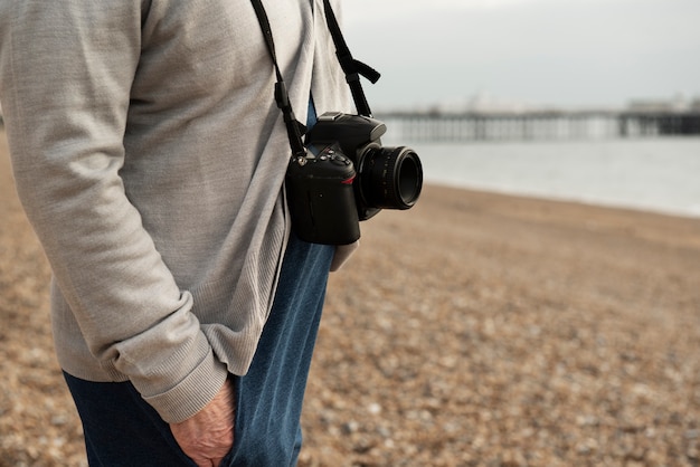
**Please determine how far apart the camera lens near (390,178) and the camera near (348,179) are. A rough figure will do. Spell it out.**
five centimetres

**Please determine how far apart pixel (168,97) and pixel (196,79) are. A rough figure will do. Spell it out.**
three centimetres

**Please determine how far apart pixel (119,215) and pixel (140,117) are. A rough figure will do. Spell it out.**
nine centimetres

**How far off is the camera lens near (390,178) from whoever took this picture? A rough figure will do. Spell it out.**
one hundred four centimetres

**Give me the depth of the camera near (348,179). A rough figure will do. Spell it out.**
one hundred one centimetres

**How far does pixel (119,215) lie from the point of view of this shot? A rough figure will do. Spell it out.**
ninety-five centimetres

